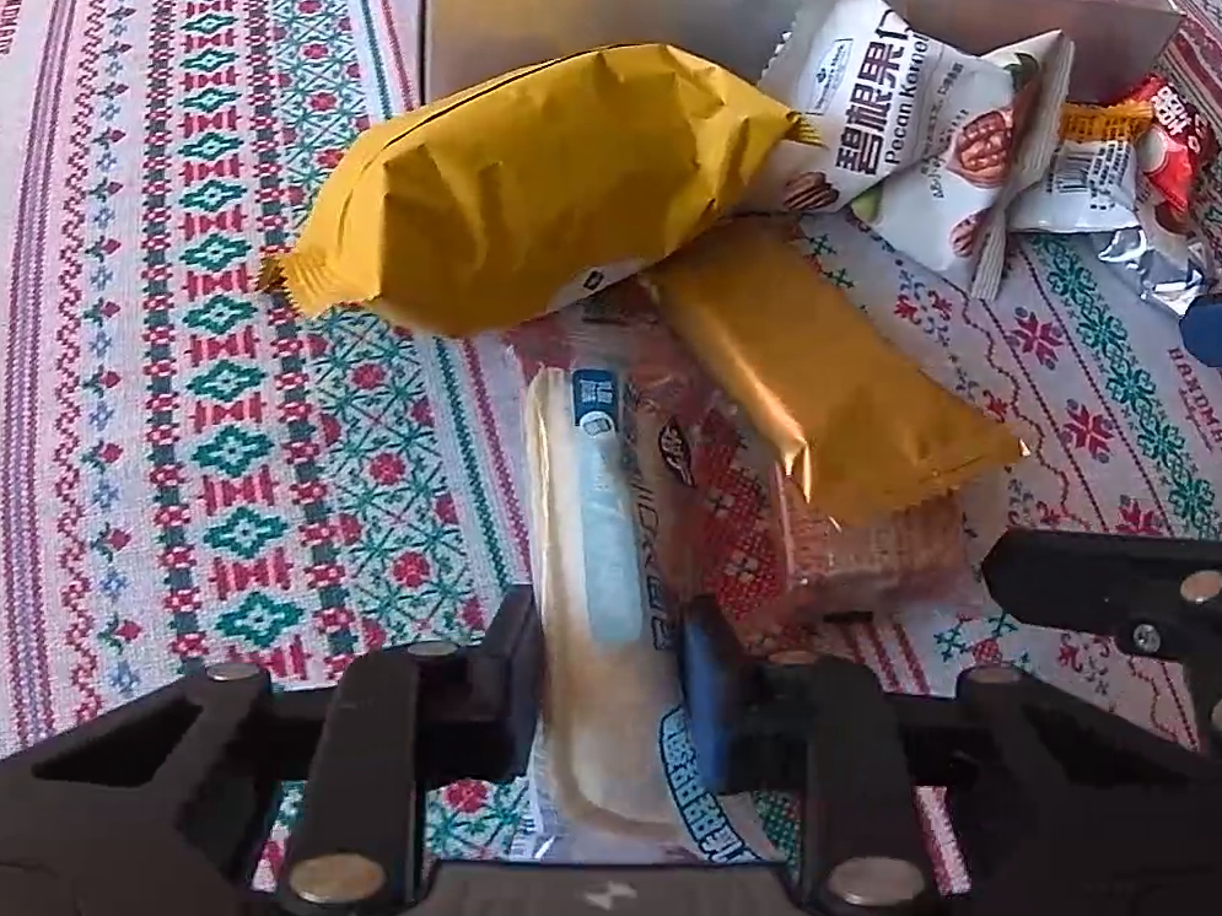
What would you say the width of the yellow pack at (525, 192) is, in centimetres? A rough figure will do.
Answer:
5 centimeters
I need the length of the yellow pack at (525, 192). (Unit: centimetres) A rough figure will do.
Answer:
11 centimeters
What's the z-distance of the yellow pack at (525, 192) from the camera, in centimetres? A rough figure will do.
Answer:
16 centimeters
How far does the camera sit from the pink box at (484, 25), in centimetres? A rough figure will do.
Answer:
20 centimeters
